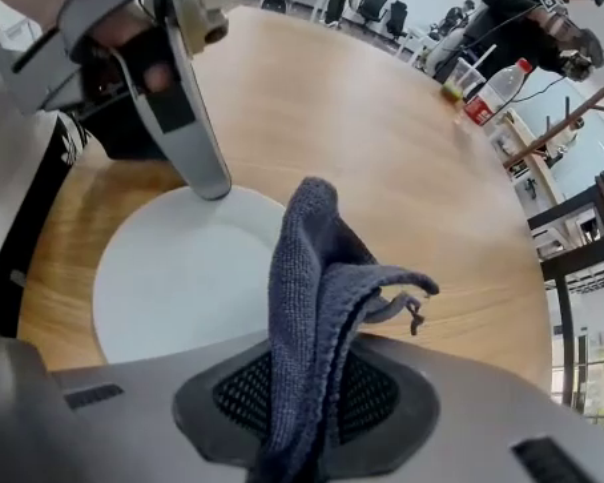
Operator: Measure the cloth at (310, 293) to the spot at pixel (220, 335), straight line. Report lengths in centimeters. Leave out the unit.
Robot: 7.2
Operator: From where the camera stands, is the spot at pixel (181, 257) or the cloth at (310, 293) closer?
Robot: cloth at (310, 293)
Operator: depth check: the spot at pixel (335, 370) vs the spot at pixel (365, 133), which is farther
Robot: spot at pixel (365, 133)
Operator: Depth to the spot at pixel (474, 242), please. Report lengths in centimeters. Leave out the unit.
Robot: 22.1
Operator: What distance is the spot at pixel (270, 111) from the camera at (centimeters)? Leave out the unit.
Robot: 19.9
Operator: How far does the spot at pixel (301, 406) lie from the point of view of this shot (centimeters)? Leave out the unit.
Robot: 7.5
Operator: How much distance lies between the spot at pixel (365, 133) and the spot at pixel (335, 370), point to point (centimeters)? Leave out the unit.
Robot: 25.3
